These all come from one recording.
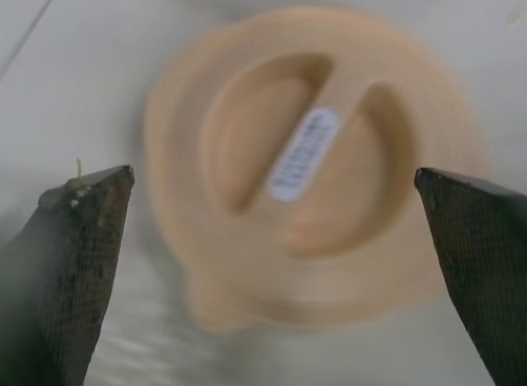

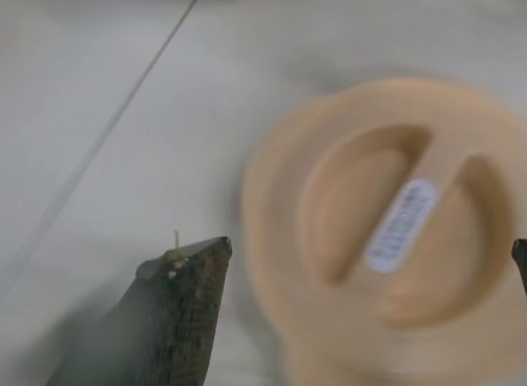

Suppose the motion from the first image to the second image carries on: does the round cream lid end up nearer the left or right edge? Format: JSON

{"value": "right"}

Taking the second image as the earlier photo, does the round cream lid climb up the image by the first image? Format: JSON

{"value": "yes"}

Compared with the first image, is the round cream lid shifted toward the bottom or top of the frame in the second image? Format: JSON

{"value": "bottom"}

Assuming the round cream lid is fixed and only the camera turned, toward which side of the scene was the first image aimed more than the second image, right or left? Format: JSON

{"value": "right"}

